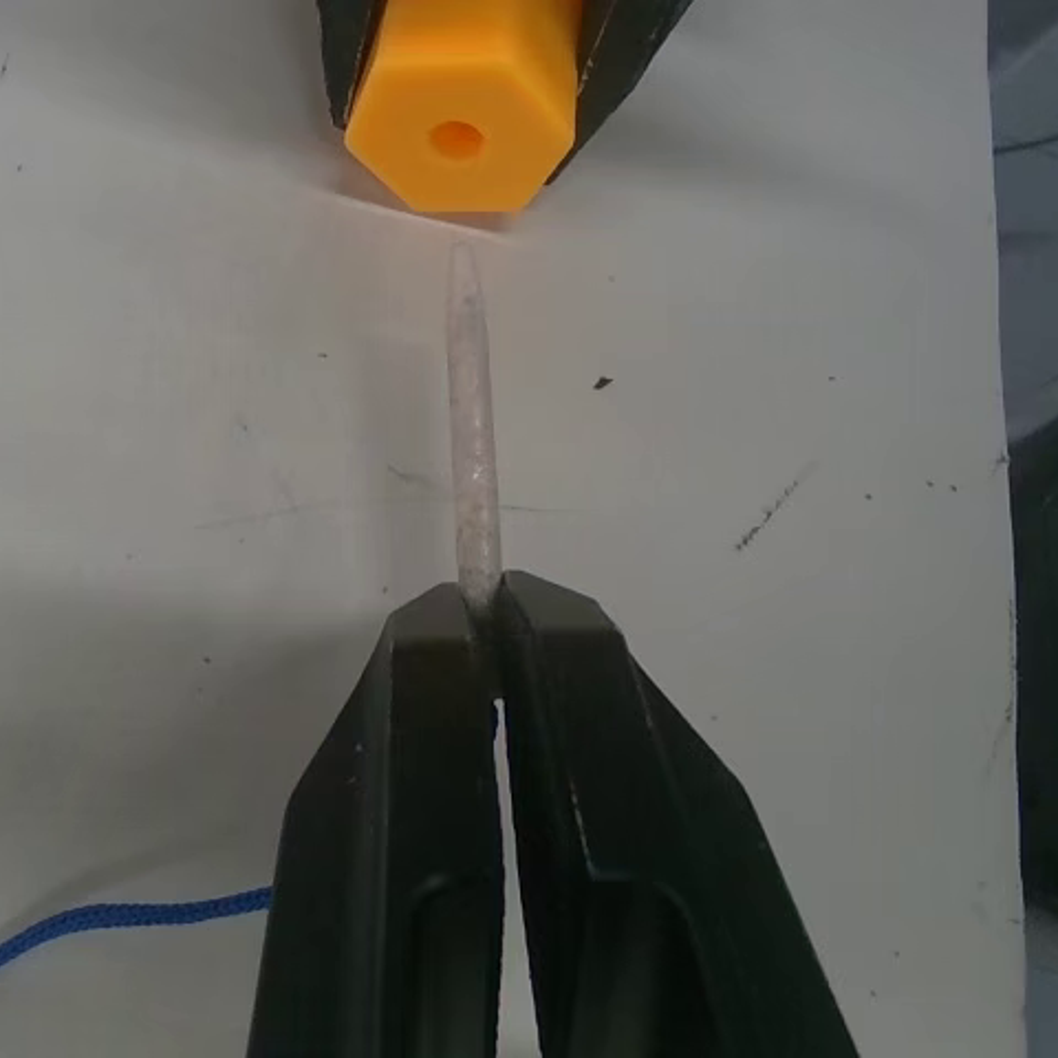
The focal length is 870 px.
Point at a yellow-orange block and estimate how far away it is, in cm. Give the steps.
Pixel: (461, 122)
Edge pixels: (353, 105), (574, 105)
Span in the image = 574 - 353 = 221 px
Physical span ≈ 2.8 cm
Depth = focal length × physical span / span in the image = 870 × 2.8 / 221 = 11.0 cm
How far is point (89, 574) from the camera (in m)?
0.112
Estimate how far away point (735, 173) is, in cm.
14.7
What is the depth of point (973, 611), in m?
0.137
